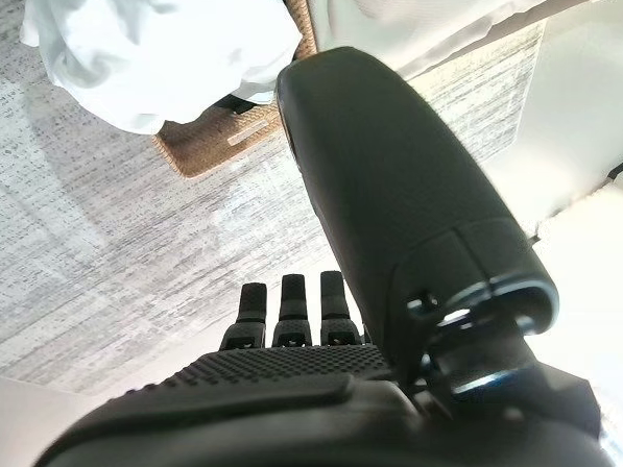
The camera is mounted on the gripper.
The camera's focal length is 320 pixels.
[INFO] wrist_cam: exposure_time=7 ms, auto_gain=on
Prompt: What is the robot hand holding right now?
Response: The hand doesn't appear to be holding or touching anything.

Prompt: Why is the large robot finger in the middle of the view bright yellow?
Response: The large finger isn't yellow; it is black.

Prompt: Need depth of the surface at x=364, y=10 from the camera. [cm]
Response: about 43.6 cm

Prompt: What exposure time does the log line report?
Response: The log line reports an exposure time of 7 ms.

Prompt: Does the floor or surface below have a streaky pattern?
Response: Yes, the pale surface has grey streaks running across it.

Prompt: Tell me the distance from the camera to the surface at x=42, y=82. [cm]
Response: about 49.6 cm

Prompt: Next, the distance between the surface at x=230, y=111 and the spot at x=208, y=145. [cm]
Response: about 7.6 cm

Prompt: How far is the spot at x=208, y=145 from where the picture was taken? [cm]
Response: about 60.5 cm

